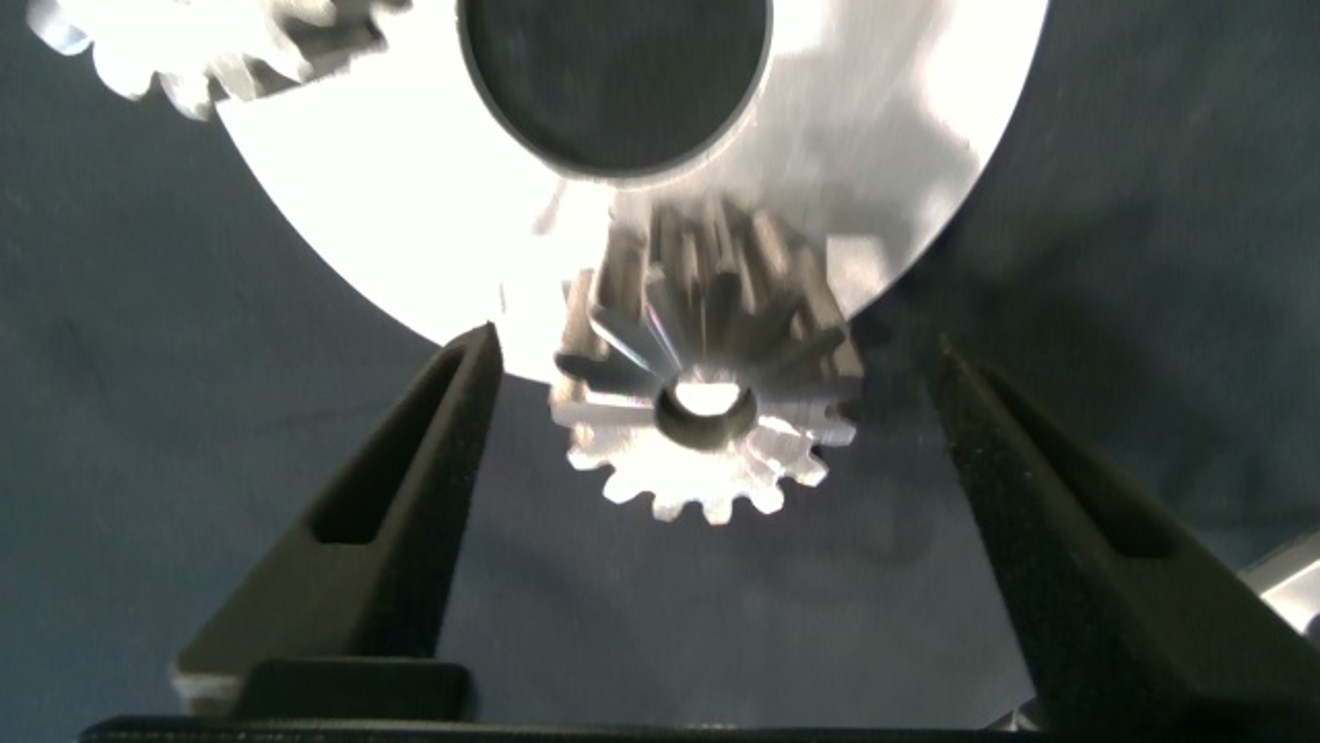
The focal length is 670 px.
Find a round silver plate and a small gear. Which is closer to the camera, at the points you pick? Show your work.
Round silver plate: at (456, 225), depth ~ 12.7 cm
Small gear: at (708, 360), depth ~ 10.4 cm
Compare the depths: 10.4 < 12.7
Answer: small gear
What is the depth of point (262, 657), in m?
0.064
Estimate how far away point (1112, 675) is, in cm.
7.4
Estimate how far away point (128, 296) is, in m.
0.140
